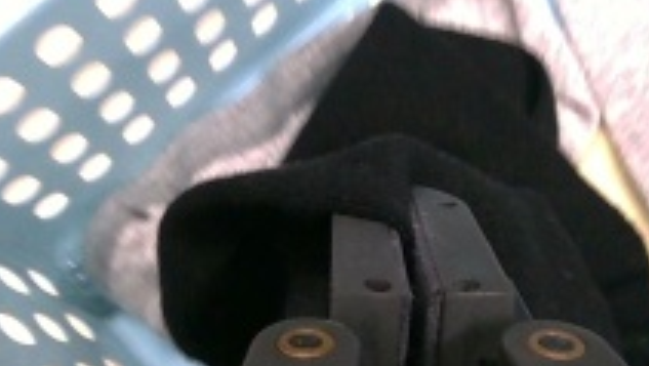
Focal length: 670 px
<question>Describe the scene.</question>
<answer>A dark two-fingered gripper is reaching into a light blue plastic basket with holes in its side. A piece of black fabric is at the gripper's fingers, with grey fabric lying around it. The image is somewhat blurry.</answer>
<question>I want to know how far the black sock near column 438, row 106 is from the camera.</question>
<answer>16.7 centimeters.</answer>
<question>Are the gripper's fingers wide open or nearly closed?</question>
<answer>The gripper's fingers are nearly closed.</answer>
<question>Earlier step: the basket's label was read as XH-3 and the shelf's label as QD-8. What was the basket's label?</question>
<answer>It was XH-3.</answer>
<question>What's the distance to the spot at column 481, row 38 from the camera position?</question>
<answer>17.7 centimeters.</answer>
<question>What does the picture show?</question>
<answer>It shows a gripper at a piece of black fabric in a light blue basket that also holds grey fabric.</answer>
